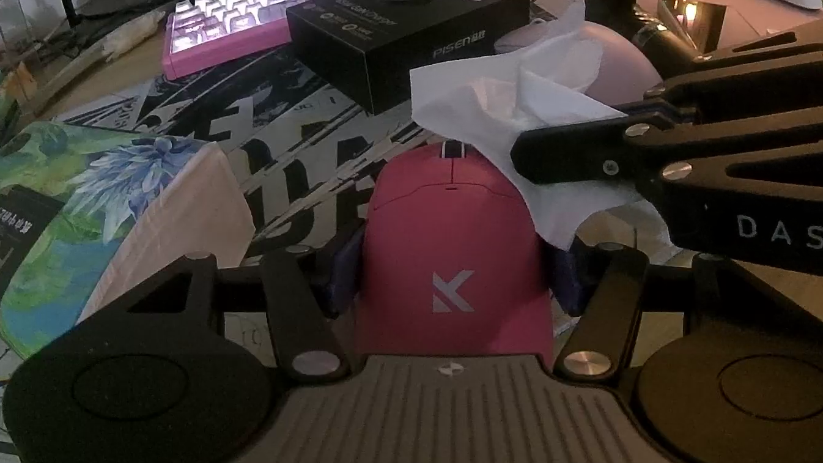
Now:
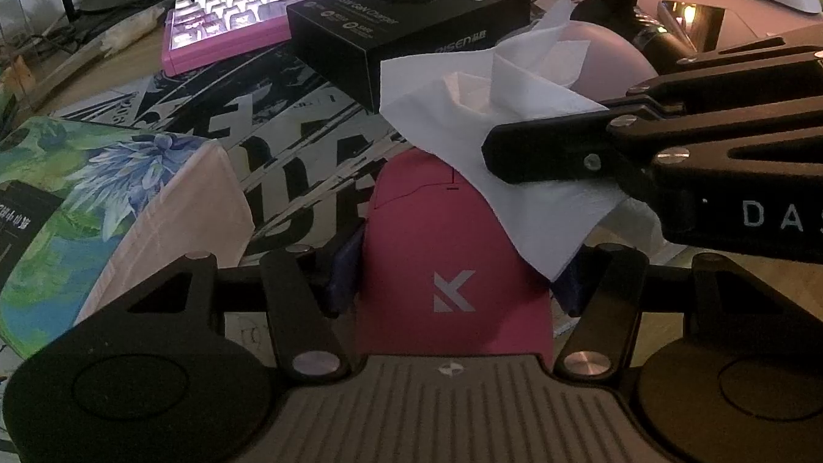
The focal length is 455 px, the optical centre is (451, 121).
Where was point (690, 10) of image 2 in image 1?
[691, 7]
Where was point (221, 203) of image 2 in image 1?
[221, 205]
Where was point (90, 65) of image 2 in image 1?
[92, 70]
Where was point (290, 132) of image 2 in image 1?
[290, 134]
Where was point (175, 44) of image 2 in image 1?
[175, 48]
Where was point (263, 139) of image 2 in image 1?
[264, 141]
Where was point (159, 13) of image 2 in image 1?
[160, 16]
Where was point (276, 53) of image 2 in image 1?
[276, 55]
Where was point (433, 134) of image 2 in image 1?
moved
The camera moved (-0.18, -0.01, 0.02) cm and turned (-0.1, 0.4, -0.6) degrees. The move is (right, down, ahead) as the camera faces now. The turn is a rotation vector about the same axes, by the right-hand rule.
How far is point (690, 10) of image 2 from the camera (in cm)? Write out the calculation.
Match in image 1: (691, 7)
Lens distortion: too large to triangulate
Depth by eye ≈ 34.7 cm
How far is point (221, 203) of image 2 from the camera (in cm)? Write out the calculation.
Match in image 1: (221, 205)
Lens distortion: too large to triangulate
Depth by eye ≈ 14.6 cm
